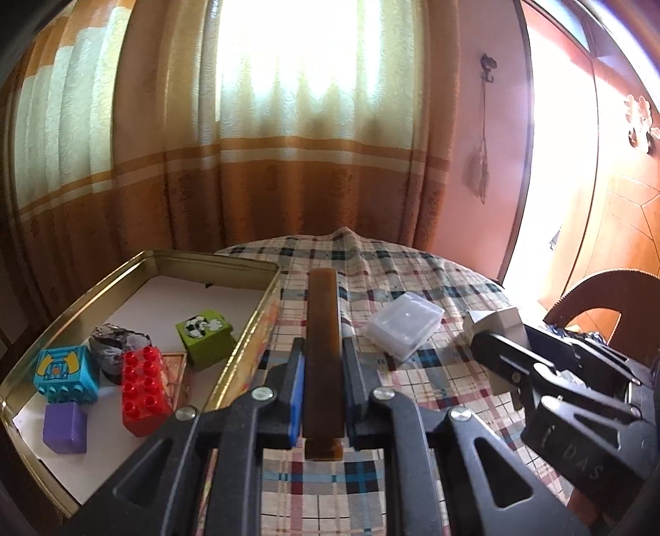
Estimate how far from the lens point [512, 435] is.

134 mm

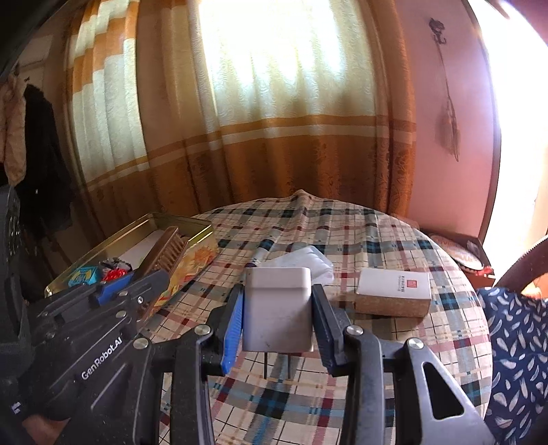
Estimate how far from the lens point [384, 181] is.

544 mm

